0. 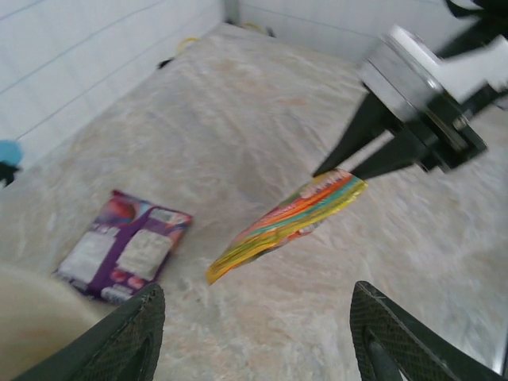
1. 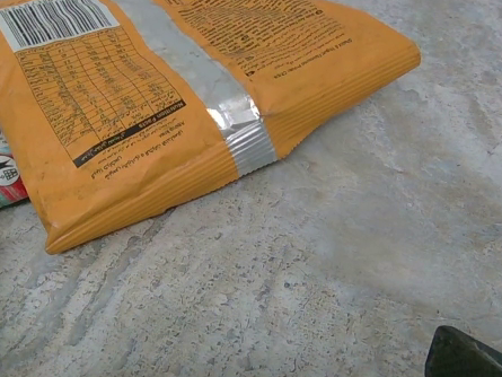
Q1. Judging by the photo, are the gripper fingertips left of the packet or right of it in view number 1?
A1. Right.

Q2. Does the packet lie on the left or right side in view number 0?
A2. Right.

